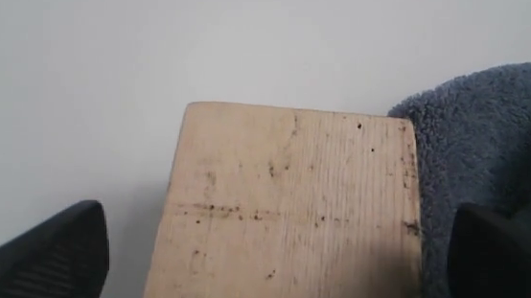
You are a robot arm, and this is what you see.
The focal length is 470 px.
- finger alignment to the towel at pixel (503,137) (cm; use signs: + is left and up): -8.4, +0.9
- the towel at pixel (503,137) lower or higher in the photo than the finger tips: higher
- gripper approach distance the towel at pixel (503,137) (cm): 6.1
